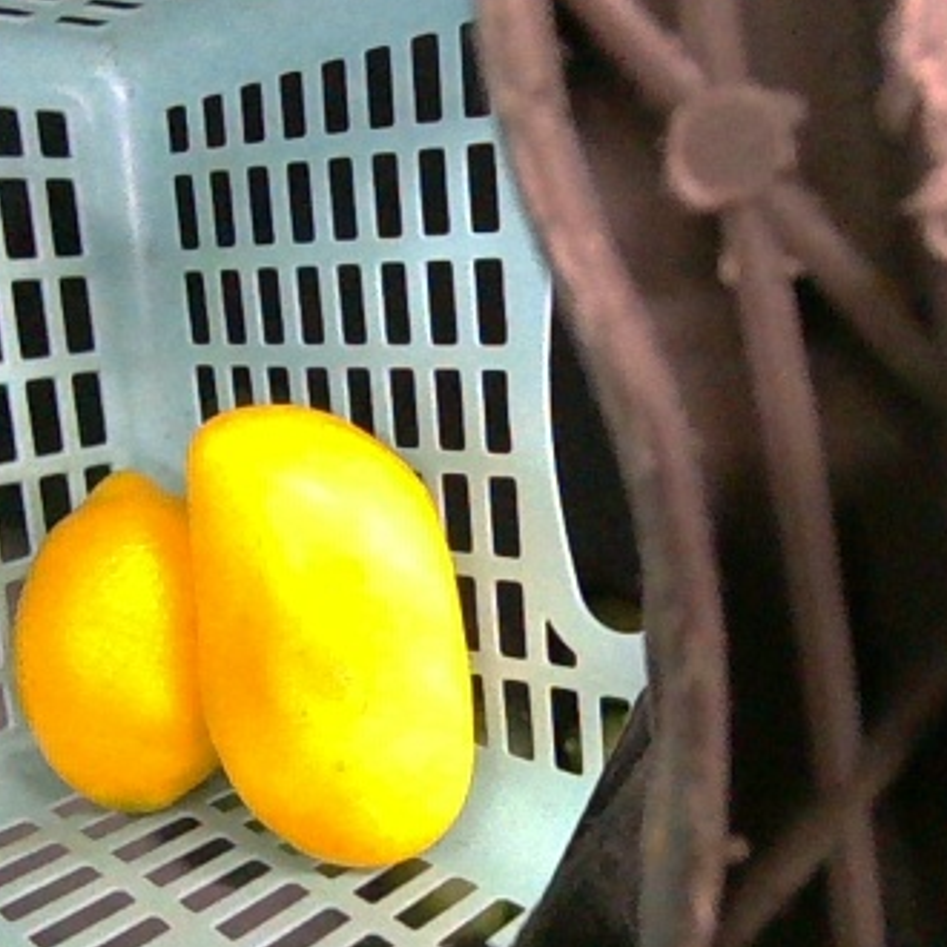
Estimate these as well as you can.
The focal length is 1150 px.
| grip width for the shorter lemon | 1.8 inches. |
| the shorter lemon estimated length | 3.1 inches. |
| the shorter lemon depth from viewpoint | 10.7 inches. |
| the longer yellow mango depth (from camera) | 10.3 inches. |
